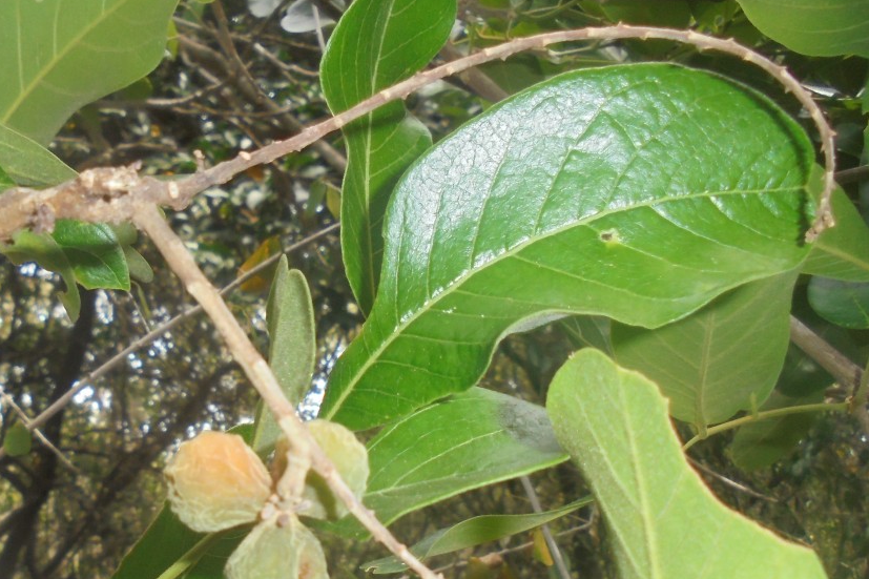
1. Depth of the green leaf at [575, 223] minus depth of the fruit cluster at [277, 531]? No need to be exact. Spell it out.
five centimetres
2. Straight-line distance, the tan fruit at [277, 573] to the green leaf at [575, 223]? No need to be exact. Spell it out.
eleven centimetres
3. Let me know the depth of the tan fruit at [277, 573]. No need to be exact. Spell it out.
nineteen centimetres
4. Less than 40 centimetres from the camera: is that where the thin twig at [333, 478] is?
yes
